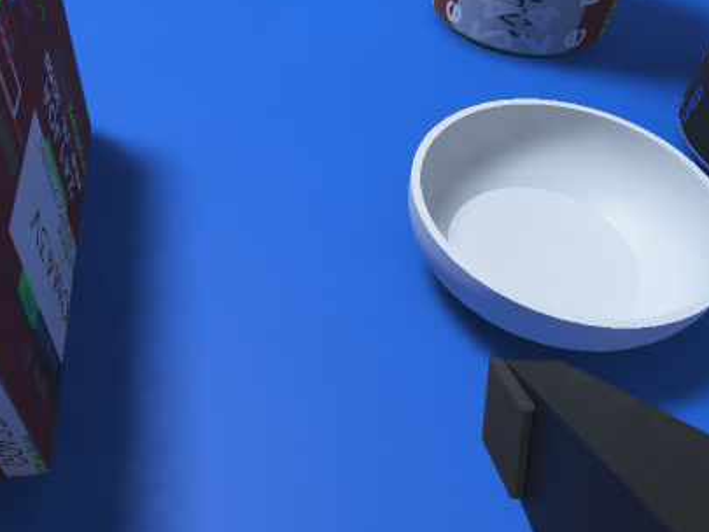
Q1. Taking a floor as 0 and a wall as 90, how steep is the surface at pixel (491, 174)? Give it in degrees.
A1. 41°

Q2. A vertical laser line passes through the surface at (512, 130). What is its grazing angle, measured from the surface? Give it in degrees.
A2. 16°

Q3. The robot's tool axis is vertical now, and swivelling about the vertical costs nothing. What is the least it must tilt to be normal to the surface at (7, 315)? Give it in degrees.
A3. 90°

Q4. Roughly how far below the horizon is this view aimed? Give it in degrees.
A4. 50°

